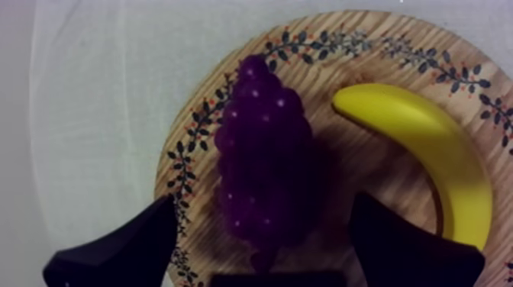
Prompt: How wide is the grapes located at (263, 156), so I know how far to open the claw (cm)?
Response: Looks like 5.6 cm.

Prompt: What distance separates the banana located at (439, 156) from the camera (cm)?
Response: The banana located at (439, 156) sits about 14.2 cm away.

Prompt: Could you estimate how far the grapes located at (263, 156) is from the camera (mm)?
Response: Somewhere near 164 mm.

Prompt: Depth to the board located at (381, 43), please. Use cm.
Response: Close to 17.0 cm.

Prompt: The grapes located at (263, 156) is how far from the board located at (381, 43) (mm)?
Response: That's roughly 105 mm.

